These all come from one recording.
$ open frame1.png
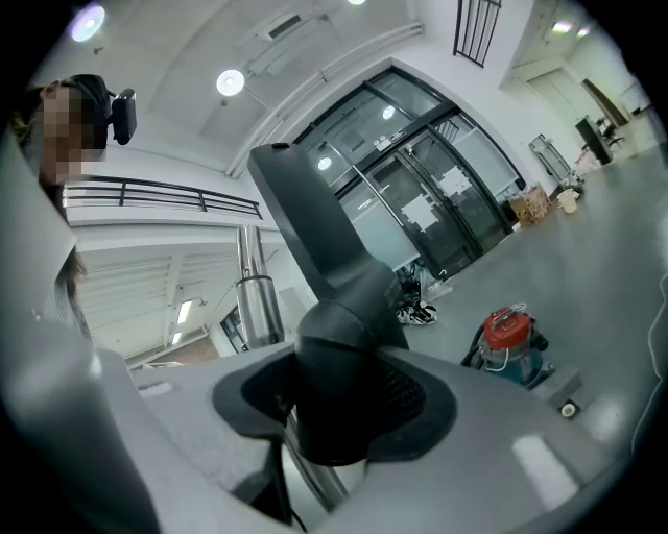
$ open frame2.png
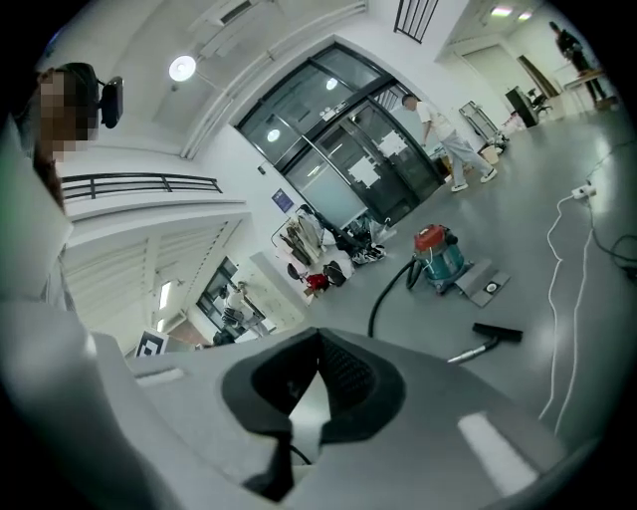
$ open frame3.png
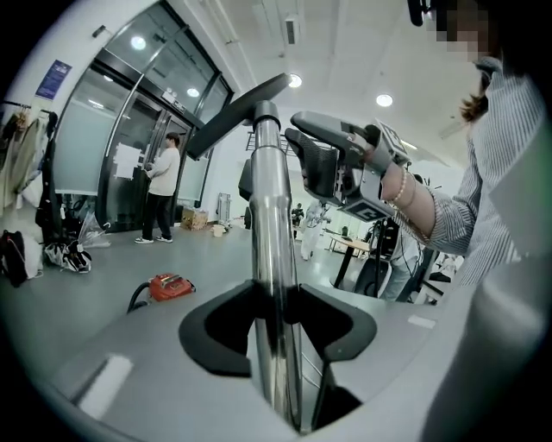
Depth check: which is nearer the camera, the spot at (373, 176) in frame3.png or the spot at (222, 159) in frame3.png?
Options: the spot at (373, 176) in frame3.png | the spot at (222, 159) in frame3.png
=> the spot at (373, 176) in frame3.png
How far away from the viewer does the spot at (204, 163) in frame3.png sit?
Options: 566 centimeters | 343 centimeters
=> 343 centimeters
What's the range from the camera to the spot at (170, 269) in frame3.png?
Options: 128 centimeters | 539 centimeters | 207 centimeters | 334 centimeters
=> 128 centimeters
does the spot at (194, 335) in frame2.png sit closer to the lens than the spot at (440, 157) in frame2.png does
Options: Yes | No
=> No
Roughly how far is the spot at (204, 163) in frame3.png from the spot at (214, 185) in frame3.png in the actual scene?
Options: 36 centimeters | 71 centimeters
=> 71 centimeters
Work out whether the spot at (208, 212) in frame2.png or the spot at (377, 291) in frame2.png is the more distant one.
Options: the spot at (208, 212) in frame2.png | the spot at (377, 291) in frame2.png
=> the spot at (208, 212) in frame2.png
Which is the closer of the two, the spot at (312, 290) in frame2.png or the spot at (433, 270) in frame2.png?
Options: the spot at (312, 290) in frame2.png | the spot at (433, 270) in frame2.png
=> the spot at (433, 270) in frame2.png
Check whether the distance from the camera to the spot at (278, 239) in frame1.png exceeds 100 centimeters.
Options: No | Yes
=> Yes
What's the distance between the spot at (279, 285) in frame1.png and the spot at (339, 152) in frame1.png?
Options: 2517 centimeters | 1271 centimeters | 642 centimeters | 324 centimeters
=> 324 centimeters
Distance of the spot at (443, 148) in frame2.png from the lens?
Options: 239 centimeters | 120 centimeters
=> 239 centimeters
